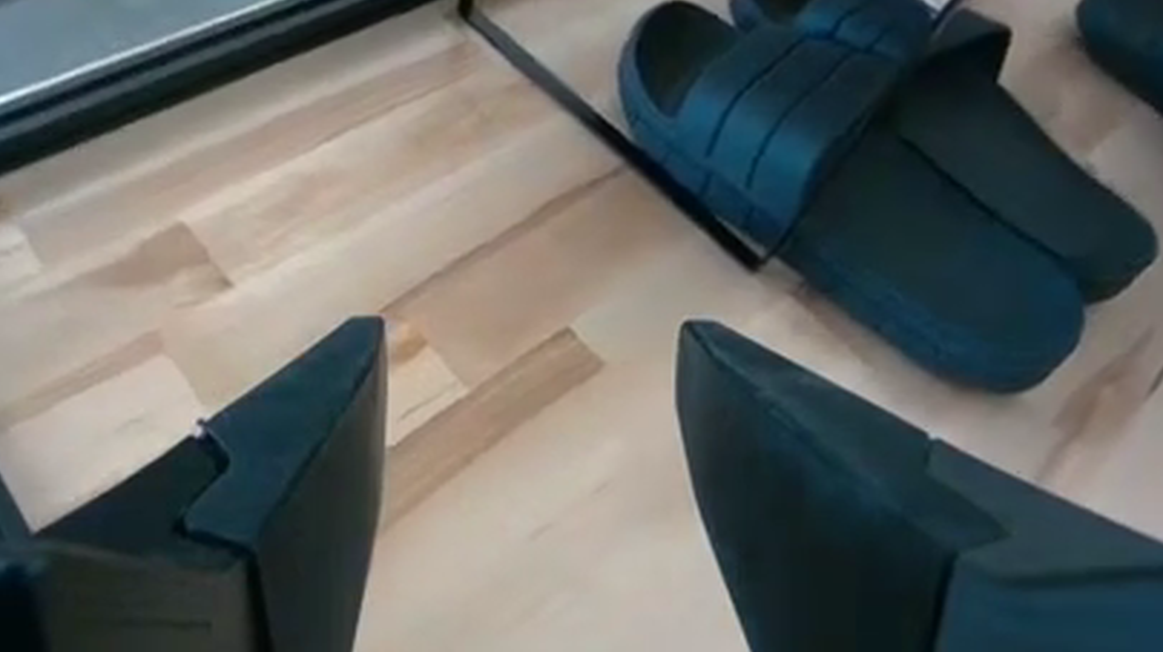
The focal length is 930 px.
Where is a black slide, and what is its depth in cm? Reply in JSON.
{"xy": [750, 101], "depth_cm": 40.5}
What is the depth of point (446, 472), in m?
0.34
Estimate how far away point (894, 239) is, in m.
0.39
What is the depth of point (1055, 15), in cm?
56.4
